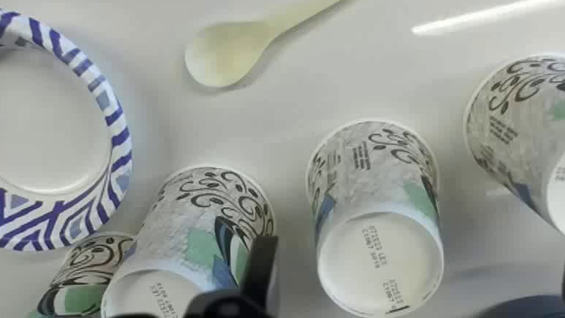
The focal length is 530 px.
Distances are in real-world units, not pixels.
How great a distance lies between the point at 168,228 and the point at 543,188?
19.2cm

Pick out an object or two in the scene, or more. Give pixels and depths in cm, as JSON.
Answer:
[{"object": "spoon", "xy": [292, 15], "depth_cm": 32.2}, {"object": "patterned paper bowl", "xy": [36, 125], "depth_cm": 36.9}]

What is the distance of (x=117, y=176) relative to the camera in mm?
338

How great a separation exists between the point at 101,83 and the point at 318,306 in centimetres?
21.7

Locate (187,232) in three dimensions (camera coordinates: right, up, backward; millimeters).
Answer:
(-51, -40, -294)

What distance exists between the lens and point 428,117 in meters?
0.337

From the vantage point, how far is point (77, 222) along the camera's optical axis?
355 millimetres

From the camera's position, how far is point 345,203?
0.255 meters

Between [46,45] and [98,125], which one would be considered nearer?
[46,45]

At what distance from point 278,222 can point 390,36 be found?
14.6cm

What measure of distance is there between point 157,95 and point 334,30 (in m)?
0.120

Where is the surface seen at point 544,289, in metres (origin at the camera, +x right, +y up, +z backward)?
(0.191, -0.095, -0.372)

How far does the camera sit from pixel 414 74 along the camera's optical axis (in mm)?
329

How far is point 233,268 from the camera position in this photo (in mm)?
297

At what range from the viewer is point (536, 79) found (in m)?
0.281

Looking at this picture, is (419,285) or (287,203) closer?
(419,285)

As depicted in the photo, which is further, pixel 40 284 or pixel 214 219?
pixel 40 284

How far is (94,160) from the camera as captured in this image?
1.221ft
